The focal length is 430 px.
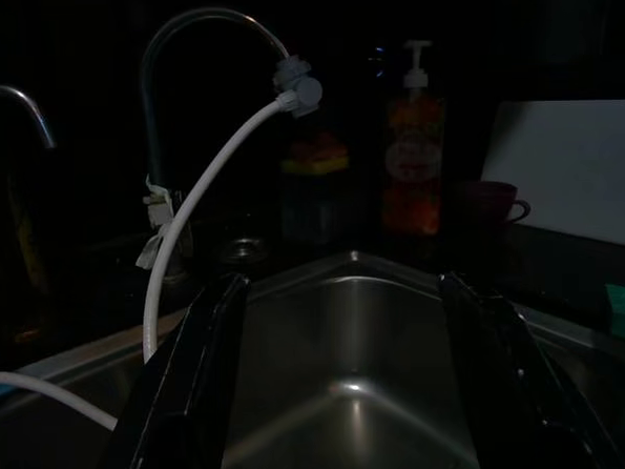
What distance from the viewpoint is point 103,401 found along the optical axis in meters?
0.397

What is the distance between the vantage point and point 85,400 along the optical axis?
15.15 inches

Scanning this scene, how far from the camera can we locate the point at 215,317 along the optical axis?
0.081 meters

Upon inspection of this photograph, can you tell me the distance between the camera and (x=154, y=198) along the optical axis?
1.485 ft

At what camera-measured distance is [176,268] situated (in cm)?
49.0

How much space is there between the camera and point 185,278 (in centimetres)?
49.9

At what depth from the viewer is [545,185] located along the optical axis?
64.0 centimetres

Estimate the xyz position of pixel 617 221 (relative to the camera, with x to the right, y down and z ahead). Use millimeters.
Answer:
(422, -18, 576)

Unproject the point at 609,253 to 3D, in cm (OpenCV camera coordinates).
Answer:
(39.3, 2.6, 54.9)

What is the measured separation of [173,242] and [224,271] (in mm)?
166

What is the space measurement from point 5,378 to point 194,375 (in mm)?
383

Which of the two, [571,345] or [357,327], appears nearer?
[571,345]

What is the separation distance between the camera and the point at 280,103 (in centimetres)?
41.2

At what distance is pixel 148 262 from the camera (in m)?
0.462

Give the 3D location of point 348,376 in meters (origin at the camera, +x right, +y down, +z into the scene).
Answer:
(0.049, 0.202, 0.592)

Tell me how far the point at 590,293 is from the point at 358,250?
28.8cm

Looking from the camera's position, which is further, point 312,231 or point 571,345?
point 312,231

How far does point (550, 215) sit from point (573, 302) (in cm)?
24.1

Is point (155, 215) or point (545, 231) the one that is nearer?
point (155, 215)

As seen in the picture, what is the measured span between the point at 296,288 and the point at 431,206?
234mm

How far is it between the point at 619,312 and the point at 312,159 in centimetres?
38.3
